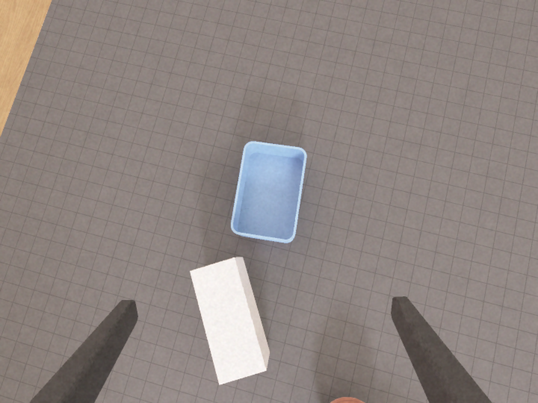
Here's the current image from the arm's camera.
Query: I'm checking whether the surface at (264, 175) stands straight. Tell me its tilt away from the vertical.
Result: Approx. 90 degrees
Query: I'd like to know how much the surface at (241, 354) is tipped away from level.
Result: Approx. 0 degrees
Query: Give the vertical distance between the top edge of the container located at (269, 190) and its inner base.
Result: Approx. 22 millimetres
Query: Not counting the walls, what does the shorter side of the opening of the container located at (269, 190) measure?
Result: Approx. 41 millimetres
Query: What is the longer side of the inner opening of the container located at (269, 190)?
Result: Approx. 63 millimetres
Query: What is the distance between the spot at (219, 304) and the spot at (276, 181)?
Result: Approx. 99 millimetres
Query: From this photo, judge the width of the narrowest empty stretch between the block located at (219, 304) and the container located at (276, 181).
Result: Approx. 15 millimetres
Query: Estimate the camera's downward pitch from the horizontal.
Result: Approx. 81 degrees
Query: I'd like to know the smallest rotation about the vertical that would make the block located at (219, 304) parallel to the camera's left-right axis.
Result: Approx. 73 degrees
